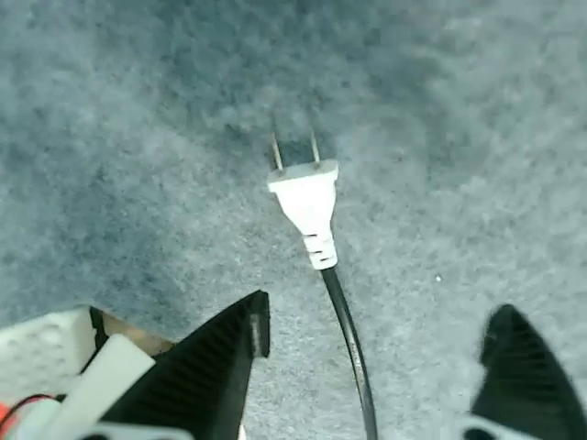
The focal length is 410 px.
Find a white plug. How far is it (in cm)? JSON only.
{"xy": [304, 188], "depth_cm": 13.7}
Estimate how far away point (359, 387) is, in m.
0.18
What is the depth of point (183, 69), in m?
0.13
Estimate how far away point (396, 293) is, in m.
0.16
